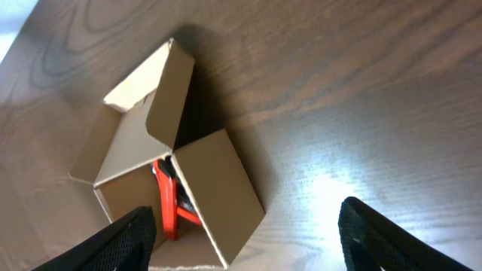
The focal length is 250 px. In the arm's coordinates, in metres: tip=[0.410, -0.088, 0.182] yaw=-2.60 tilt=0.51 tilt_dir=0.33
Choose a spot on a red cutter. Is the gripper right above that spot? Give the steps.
Red cutter: at (173, 210)
Spot straight below the gripper: (328, 116)
Offset right in the picture ≈ -0.189 m
Offset up in the picture ≈ -0.153 m
Picture right, in the arm's axes = (cos(yaw), sin(yaw)) = (cos(-2.60), sin(-2.60)) = (-0.857, -0.516)
Picture up, in the arm's axes = (-sin(yaw), cos(yaw)) = (0.516, -0.857)
Move = offset right × picture right + offset up × picture up = -0.189 × (-0.857, -0.516) + (-0.153) × (0.516, -0.857) = (0.083, 0.229) m
Goal = tip + move = (0.410, -0.088) + (0.083, 0.229) = (0.493, 0.141) m
Length of the move = √(0.083² + 0.229²) = 0.244 m
Lined up (within 0.02 m)? 0.244 ≥ 0.02, so no
